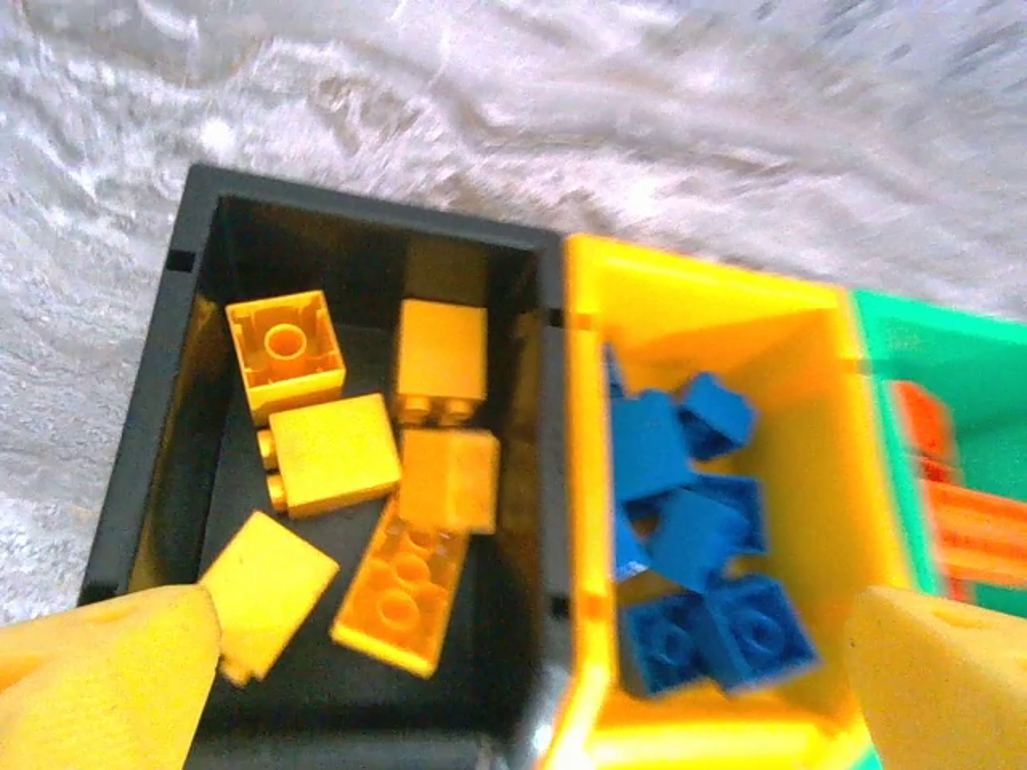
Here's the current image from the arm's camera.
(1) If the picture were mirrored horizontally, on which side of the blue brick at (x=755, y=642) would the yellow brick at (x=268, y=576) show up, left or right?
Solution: Right
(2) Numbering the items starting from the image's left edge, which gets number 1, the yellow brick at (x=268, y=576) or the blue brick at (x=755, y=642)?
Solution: The yellow brick
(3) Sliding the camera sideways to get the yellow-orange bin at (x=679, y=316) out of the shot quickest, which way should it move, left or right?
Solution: Left
